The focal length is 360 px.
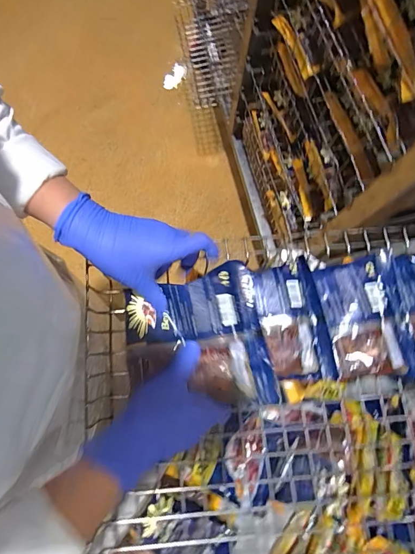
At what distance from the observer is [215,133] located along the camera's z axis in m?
1.396

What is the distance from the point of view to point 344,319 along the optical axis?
17.96 inches

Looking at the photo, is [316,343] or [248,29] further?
[248,29]

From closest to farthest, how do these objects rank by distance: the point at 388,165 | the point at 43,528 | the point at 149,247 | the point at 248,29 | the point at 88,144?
the point at 43,528 → the point at 149,247 → the point at 388,165 → the point at 248,29 → the point at 88,144

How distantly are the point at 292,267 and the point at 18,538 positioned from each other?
1.209ft

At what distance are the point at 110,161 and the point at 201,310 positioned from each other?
1.110 m

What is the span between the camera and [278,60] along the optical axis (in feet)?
2.569

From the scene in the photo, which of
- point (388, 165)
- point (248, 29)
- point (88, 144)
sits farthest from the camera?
point (88, 144)

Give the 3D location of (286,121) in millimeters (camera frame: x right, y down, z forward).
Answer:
(185, -375, 837)

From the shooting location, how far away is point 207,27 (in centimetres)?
116.0

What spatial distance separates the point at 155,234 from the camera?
0.350m

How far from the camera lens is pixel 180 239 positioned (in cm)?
35.5

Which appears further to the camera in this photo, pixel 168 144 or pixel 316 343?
pixel 168 144

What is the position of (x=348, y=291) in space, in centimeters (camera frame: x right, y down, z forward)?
(17.1, 1.2, 46.6)

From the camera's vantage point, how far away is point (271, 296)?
454mm

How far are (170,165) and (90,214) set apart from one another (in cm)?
115.8

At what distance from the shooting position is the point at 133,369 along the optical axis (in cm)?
38.8

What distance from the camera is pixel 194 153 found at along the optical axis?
1.400 meters

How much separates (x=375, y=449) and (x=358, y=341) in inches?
10.38

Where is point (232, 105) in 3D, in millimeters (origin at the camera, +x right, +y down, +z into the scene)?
(76, -561, 1118)

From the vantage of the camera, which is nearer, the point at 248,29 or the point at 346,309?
the point at 346,309

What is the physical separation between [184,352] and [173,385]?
1.28 inches

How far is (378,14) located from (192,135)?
1.065 meters
